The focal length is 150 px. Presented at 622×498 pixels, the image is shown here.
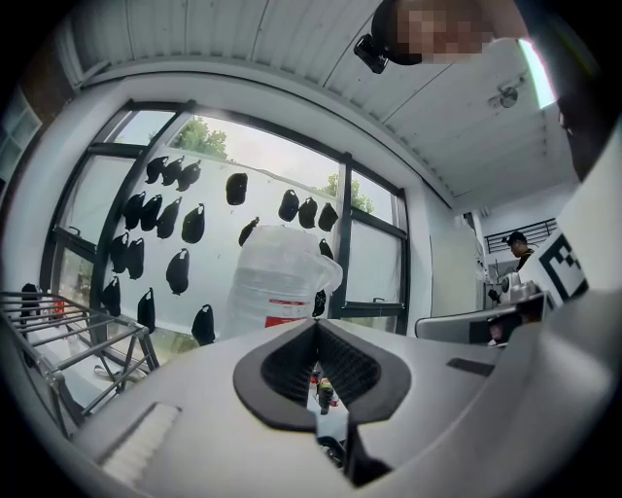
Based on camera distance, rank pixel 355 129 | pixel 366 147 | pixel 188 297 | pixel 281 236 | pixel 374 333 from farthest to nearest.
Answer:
pixel 366 147
pixel 355 129
pixel 188 297
pixel 281 236
pixel 374 333

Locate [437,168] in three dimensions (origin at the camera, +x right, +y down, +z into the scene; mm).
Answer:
(1675, -1078, 1471)

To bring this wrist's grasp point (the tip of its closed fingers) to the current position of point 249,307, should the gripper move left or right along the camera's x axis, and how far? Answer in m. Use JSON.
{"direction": "left", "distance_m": 0.163}

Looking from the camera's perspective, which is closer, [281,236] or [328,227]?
[281,236]

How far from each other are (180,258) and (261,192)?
0.70m

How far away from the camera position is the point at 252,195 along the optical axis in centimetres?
95.4

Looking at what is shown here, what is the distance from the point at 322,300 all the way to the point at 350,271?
32.2 centimetres

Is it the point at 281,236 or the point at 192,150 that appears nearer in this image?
the point at 281,236

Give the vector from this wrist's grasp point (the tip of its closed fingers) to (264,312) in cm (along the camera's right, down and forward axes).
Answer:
(-12.4, 10.1, 21.7)

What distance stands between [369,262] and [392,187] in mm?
1093

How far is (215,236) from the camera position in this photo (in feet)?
2.69

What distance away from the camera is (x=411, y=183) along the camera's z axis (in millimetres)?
1526

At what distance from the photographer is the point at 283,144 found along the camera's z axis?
1.15 m

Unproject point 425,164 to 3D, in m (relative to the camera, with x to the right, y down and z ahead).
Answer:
(1.406, -1.055, 1.427)

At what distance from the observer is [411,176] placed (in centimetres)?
142.4

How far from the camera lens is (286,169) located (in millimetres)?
1112

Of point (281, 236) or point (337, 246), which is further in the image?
point (337, 246)

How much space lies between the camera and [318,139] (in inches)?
48.46

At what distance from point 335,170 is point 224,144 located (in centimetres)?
102.3

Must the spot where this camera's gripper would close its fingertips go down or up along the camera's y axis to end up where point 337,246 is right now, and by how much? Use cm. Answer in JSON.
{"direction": "up", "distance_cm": 7.0}

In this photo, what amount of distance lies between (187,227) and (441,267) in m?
2.15

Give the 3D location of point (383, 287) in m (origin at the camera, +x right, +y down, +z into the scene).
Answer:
(0.661, 0.365, 1.279)

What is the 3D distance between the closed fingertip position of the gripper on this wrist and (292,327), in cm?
2.7

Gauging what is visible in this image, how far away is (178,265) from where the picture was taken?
698 millimetres

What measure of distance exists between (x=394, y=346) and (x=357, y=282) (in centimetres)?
115.3

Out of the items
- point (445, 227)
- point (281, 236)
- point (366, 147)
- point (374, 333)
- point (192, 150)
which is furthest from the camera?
point (445, 227)

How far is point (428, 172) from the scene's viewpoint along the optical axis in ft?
4.63
